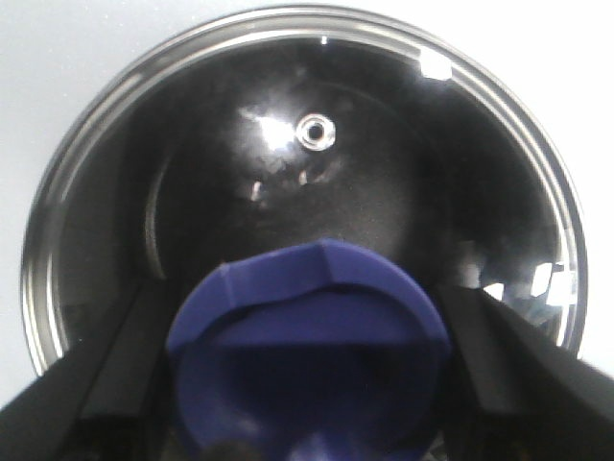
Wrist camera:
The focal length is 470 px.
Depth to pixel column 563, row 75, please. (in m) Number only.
0.227
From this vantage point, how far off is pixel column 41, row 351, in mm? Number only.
146
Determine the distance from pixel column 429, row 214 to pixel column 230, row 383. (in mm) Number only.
167
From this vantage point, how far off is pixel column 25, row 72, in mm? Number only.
221
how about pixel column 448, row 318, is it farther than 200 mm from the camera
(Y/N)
N
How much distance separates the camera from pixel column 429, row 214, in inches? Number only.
9.4
